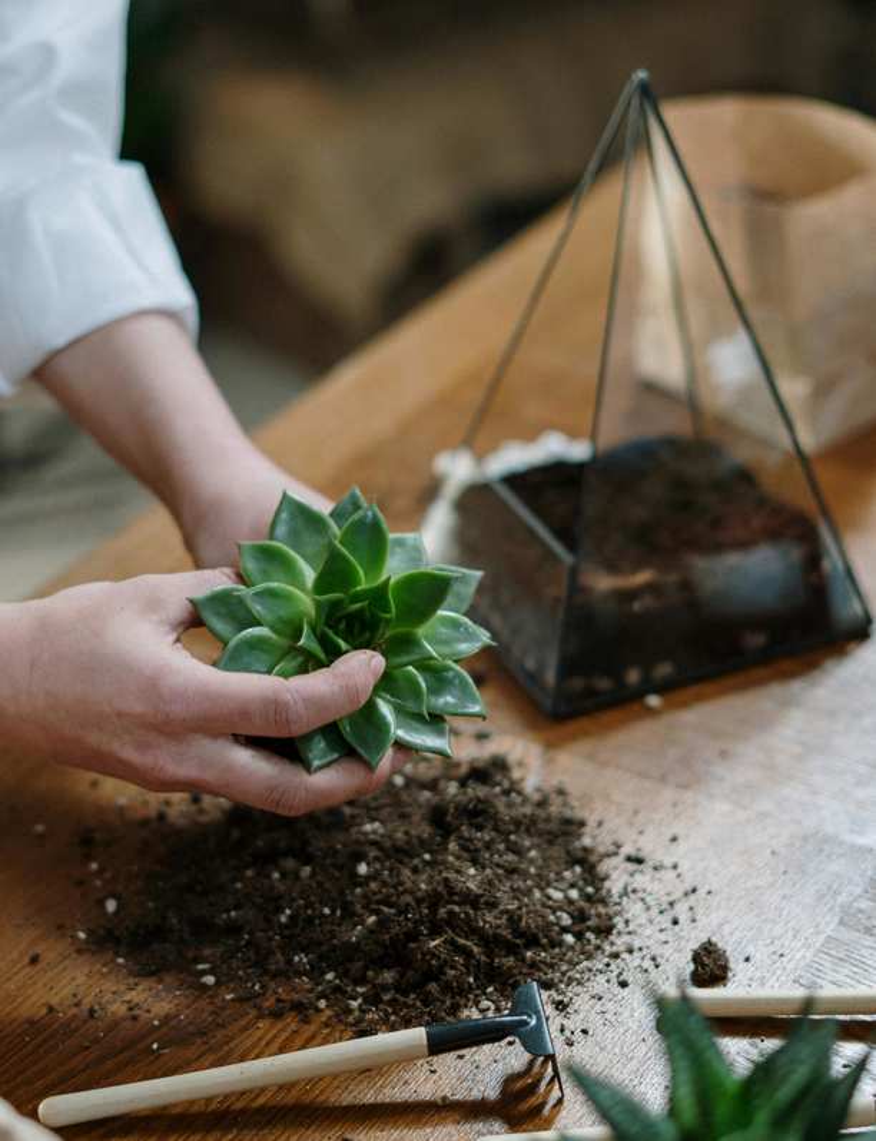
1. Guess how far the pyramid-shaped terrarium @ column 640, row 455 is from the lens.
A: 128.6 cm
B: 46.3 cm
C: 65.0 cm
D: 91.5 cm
D
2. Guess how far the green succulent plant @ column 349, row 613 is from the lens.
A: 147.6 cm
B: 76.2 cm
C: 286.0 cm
B
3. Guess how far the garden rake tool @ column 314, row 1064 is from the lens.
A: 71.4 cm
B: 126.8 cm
A
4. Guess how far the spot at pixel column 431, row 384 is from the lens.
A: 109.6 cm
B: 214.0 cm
A
